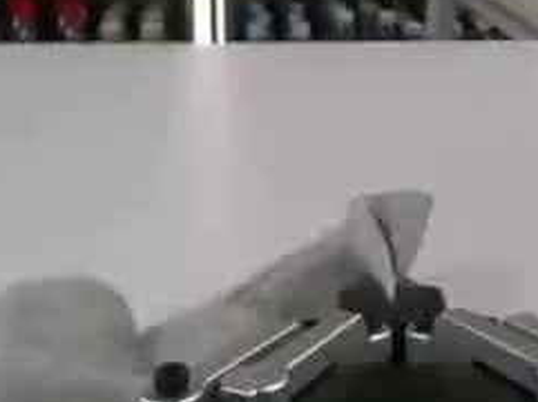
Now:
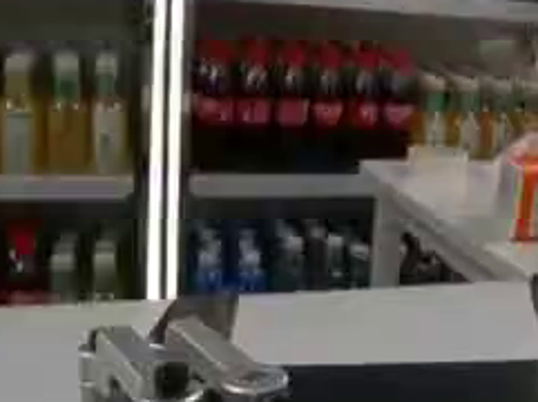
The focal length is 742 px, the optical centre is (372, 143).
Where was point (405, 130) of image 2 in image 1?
out of view
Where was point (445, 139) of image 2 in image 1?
out of view
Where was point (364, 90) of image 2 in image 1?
out of view
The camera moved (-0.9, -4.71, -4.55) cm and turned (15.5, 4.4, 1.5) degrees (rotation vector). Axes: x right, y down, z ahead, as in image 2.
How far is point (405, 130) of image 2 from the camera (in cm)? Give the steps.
In image 1: out of view, so can't triangulate
Depth by eye ~ 148.3 cm
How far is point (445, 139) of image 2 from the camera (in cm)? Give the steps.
In image 1: out of view, so can't triangulate
Depth by eye ~ 149.8 cm
